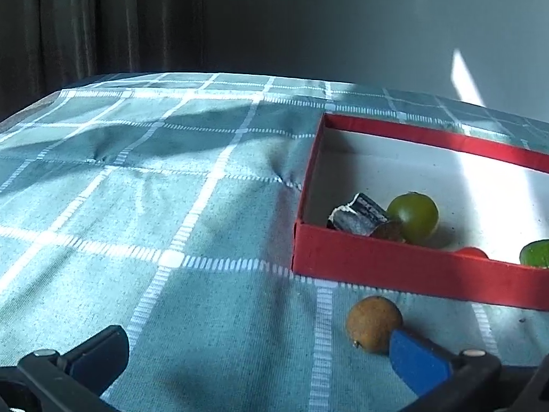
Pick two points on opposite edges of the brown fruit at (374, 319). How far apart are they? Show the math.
Real span ≈ 2.4 cm
Edge pixels: (360, 347), (386, 298)
Span in pixels = √((386 - 360)² + (347 - 298)²) = 55 px
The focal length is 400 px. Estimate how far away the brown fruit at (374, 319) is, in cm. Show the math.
Depth = focal length × real span / span in pixels = 400 × 2.4 / 55 = 17.5 cm
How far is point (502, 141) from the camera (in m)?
0.428
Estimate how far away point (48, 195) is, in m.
0.275
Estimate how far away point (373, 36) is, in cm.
100.1
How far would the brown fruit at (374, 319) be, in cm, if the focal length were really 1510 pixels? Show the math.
Depth = focal length × real span / span in pixels = 1510 × 2.4 / 55 = 65.9 cm
